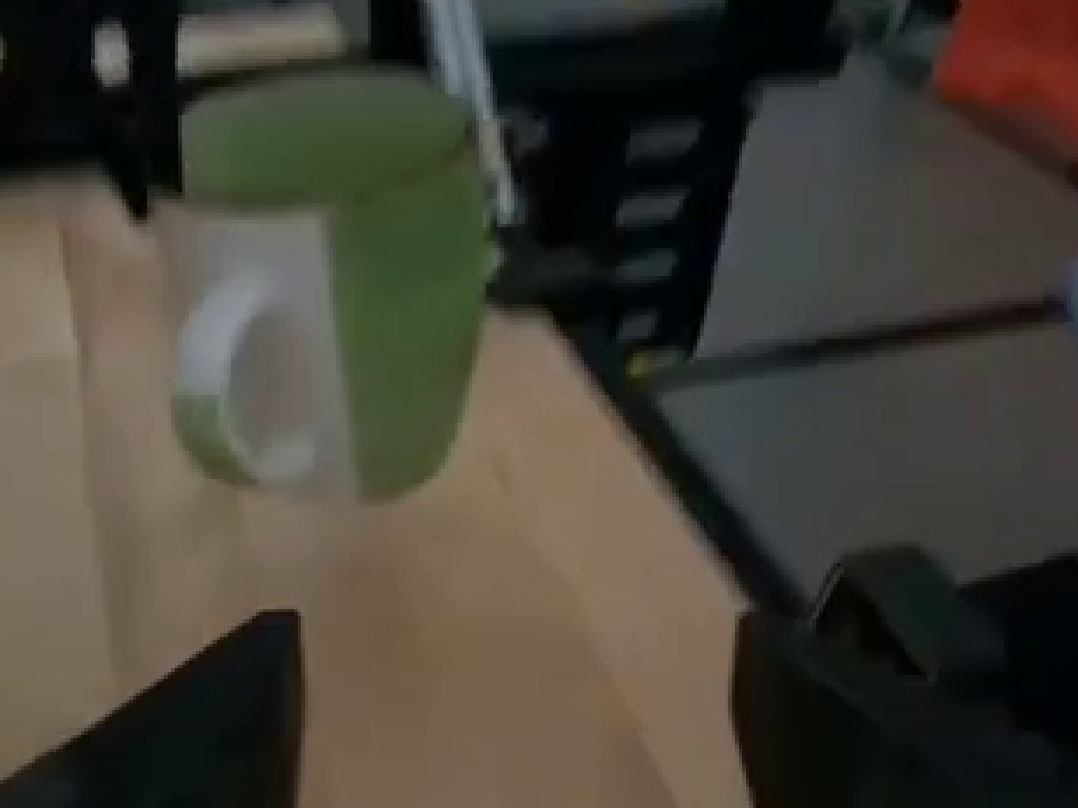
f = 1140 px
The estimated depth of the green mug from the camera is 0.271 meters.
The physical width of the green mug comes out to 0.086 meters.
